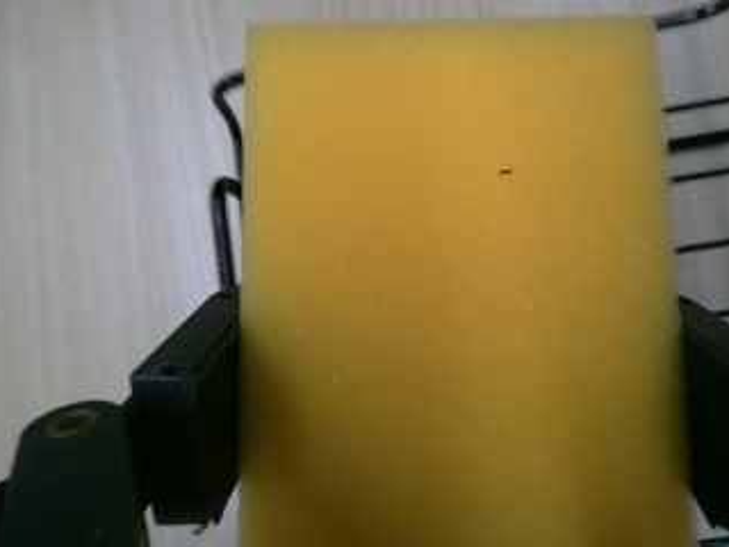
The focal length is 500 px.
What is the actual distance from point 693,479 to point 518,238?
0.137 ft

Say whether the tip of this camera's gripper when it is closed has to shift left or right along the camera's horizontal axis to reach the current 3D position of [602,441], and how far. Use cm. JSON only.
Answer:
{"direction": "right", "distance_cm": 1.7}

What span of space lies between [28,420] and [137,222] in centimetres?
7.9

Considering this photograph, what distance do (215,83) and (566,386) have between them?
16.3 centimetres

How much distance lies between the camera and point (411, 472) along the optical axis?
6.9 centimetres

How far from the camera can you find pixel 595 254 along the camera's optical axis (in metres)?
0.067

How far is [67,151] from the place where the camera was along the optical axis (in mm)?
188

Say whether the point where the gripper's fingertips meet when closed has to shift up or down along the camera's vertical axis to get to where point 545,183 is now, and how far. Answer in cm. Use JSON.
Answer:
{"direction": "up", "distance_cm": 1.9}

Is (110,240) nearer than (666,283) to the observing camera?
No

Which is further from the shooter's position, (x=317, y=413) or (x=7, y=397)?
(x=7, y=397)

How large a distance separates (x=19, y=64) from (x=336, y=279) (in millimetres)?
194

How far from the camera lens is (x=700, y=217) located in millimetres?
151

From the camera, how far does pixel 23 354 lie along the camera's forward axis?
0.601ft

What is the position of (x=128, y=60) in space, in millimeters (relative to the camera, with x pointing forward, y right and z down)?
(187, -87, -79)

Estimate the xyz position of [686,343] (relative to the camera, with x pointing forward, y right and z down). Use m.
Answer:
(0.068, 0.046, 0.010)

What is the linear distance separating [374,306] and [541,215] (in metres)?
0.026

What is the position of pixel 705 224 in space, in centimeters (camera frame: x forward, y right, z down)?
(15.0, 10.9, -1.6)

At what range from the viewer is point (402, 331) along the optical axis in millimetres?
69

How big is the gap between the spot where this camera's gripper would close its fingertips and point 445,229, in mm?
45

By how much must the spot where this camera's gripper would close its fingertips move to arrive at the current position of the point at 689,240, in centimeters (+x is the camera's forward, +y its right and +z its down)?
(3.9, 8.7, -1.7)

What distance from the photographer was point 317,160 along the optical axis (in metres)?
0.071

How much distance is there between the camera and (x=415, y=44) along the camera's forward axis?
0.071 metres

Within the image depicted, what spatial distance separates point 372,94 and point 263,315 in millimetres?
35

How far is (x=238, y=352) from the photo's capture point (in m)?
0.072
